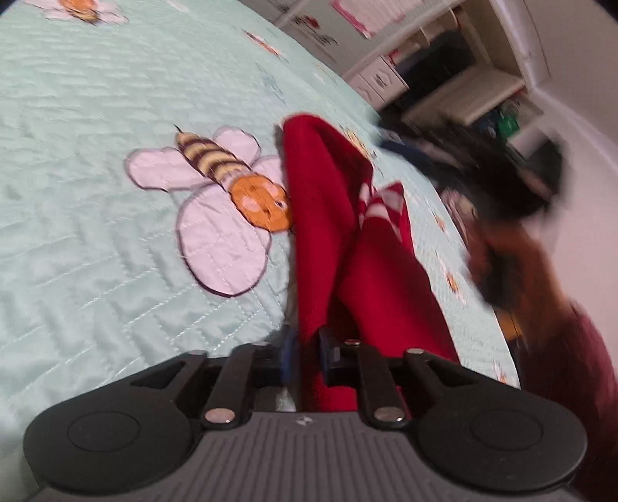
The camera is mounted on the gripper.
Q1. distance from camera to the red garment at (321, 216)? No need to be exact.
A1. 23 cm.

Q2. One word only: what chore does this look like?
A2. Folding

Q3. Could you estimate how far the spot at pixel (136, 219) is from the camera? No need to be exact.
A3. 13 cm.

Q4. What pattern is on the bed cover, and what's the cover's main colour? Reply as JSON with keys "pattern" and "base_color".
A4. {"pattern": "bees and flowers", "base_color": "pale mint green"}

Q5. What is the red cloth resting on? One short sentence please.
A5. The red cloth is lying on the quilted bed cover.

